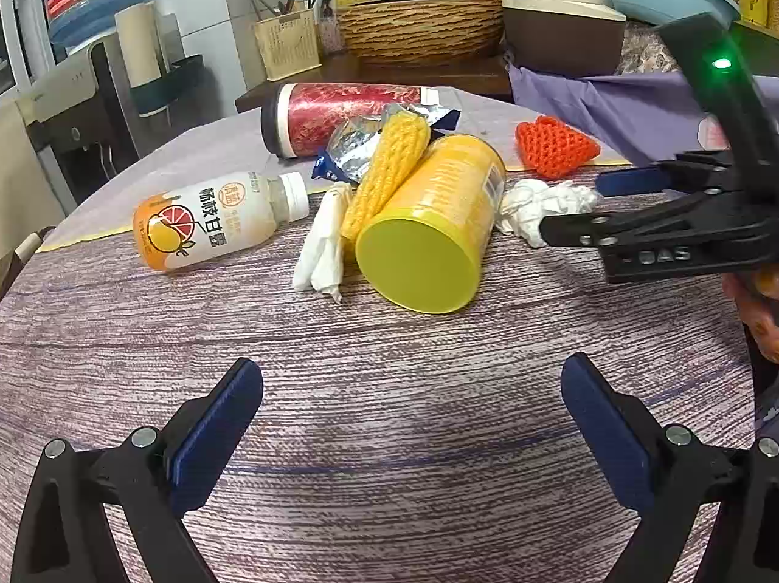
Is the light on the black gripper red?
No, it's green.
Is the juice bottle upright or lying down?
Lying on its side.
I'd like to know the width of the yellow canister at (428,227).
~6.3 centimetres.
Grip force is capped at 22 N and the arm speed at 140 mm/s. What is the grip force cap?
22 N.
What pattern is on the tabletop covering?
Streaky, wood-grain-like lines.
